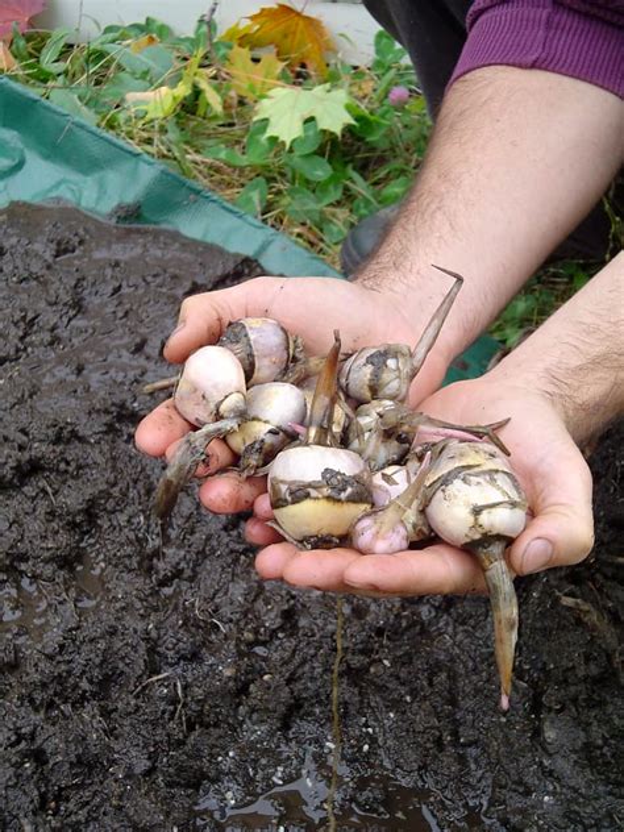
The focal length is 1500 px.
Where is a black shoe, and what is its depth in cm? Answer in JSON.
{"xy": [569, 249], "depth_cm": 112.1}
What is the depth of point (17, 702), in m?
0.77
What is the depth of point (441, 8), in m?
1.05
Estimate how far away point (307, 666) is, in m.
0.81
